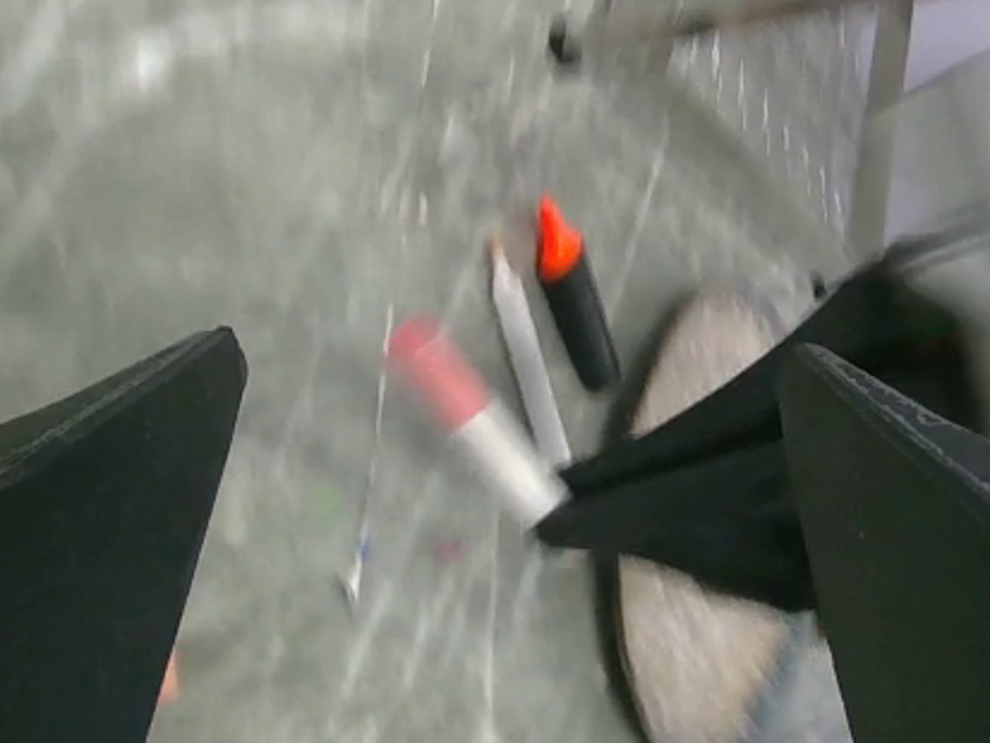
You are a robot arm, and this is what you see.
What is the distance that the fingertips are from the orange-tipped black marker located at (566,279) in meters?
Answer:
About 0.268 m.
